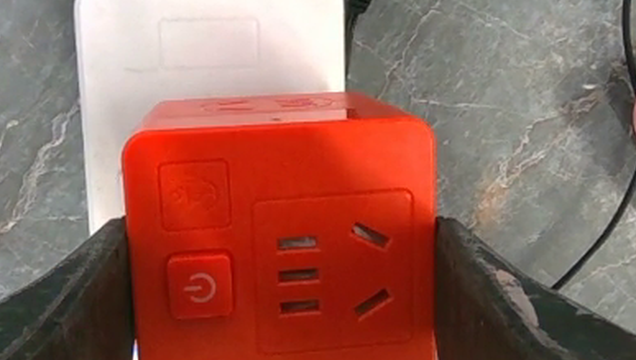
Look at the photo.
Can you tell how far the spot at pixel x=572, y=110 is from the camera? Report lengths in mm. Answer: 243 mm
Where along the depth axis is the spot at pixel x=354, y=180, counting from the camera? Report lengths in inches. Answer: 5.1 in
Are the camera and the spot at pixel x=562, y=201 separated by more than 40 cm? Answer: no
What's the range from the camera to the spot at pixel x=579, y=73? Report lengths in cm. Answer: 24.1 cm
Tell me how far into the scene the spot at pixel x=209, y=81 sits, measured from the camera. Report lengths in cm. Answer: 20.5 cm
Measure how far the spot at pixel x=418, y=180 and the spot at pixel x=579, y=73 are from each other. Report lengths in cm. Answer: 13.4 cm
